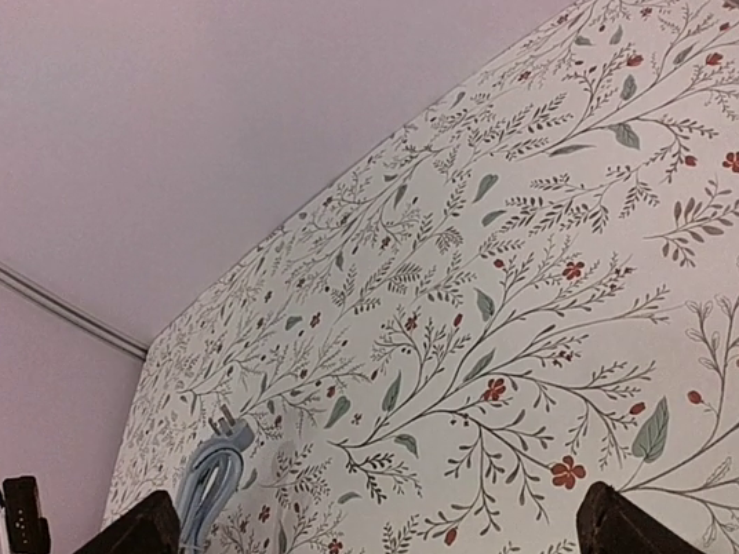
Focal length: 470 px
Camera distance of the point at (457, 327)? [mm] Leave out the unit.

332

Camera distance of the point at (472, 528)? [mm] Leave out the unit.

238

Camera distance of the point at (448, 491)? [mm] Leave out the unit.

263

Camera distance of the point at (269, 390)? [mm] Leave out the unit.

479

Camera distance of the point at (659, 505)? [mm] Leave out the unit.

171

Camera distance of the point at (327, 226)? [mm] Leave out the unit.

576

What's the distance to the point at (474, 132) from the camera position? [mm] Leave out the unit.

442

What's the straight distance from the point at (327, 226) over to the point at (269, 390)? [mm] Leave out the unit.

213

